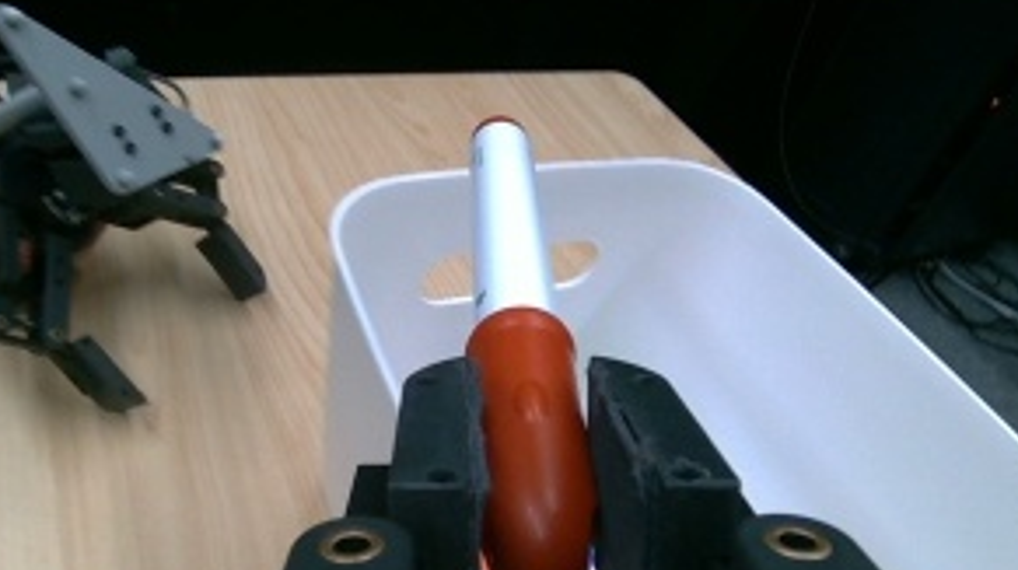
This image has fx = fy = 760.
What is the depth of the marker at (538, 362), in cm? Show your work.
True span ≈ 1.5 cm
Edges: (482, 367), (576, 359)
Span in pixels = √((576 - 482)² + (367 - 359)²) = 94 px
Depth = focal length × true span / span in pixels = 760 × 1.5 / 94 = 12.1 cm
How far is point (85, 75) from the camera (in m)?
0.284
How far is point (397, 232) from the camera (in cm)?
27.6
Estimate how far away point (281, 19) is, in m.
1.133
